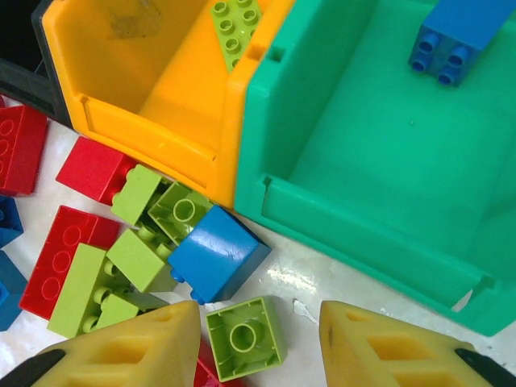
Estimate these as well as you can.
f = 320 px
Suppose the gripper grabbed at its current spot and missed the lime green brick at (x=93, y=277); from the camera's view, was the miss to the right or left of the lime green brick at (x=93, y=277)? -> right
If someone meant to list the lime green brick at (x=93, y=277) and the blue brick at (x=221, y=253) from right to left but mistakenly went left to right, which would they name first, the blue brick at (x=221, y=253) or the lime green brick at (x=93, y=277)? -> the lime green brick
